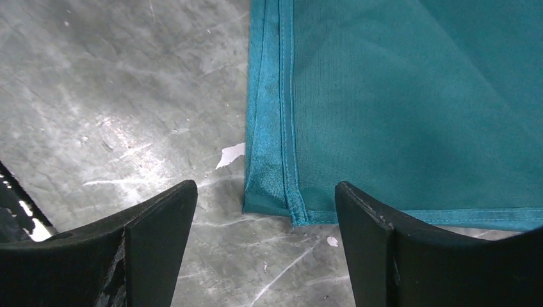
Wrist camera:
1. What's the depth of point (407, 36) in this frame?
0.179 m
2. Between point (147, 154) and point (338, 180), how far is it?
0.121 m
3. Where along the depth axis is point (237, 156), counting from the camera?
0.177 m
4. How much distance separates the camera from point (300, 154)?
0.173 m
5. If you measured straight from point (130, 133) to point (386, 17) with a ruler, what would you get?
0.178 m
